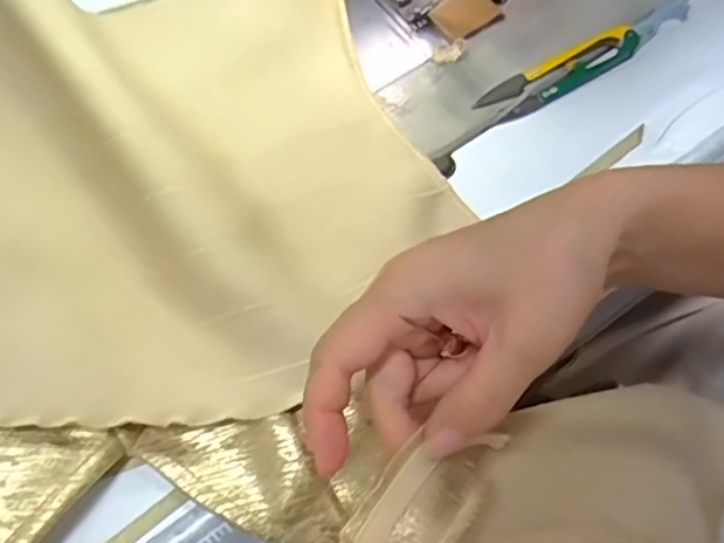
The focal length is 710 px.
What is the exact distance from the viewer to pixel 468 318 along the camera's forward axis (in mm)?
248

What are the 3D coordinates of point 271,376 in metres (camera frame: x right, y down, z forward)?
(-0.040, 0.048, 0.322)

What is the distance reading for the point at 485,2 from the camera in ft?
1.402

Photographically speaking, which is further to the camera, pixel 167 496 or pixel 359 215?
pixel 359 215

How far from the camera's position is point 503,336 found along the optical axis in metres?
0.240

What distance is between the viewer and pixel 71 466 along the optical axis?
303 mm

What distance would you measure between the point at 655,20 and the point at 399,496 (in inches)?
12.64

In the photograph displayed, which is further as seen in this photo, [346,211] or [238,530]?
[346,211]

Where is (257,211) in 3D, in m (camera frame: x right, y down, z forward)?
(-0.050, -0.028, 0.358)

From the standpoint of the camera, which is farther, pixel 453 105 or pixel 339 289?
pixel 453 105

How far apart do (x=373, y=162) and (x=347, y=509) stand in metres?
0.177

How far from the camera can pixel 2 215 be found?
357 mm

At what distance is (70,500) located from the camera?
0.981 ft

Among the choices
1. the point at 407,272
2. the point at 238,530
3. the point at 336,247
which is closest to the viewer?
the point at 407,272

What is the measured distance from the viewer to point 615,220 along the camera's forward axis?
0.254 meters

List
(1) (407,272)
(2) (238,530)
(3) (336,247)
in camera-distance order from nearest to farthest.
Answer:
1. (1) (407,272)
2. (2) (238,530)
3. (3) (336,247)

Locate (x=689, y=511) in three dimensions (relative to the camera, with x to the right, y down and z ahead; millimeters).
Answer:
(157, 115, 318)

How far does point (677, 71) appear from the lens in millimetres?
406

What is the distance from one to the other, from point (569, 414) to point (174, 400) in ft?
0.602

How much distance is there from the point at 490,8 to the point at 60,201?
0.258 m

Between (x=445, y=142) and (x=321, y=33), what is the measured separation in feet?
0.301

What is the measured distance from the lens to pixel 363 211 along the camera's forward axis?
365mm

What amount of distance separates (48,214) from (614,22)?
1.066 ft
